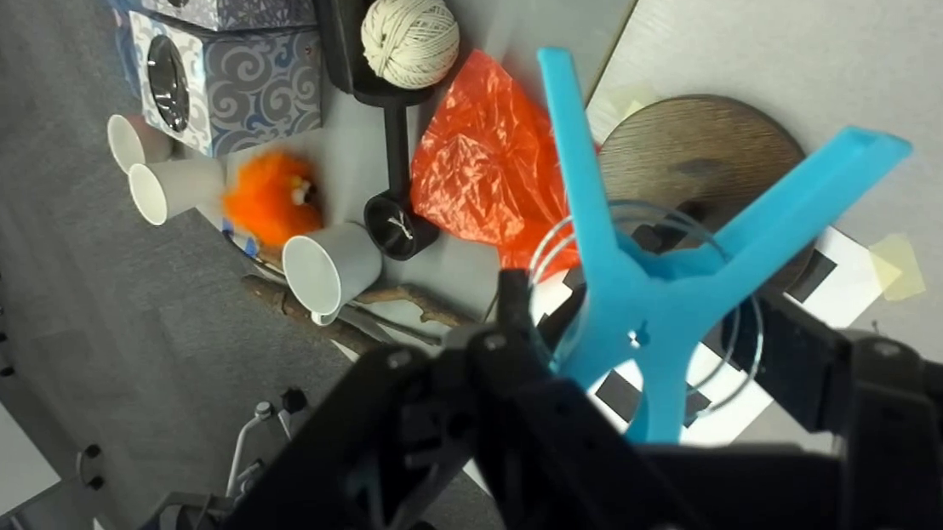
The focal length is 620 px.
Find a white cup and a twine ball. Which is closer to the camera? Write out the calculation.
White cup: pixel (176, 184), depth ≈ 80.0 cm
Twine ball: pixel (410, 26), depth ≈ 50.0 cm
Depths: 50.0 < 80.0
Closer to the camera: twine ball
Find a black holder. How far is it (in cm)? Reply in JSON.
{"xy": [402, 233], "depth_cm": 62.2}
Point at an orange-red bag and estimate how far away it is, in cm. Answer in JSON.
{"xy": [486, 195], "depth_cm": 55.5}
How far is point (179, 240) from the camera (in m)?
2.676
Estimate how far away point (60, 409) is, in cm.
445.1
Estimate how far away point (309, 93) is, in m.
0.655
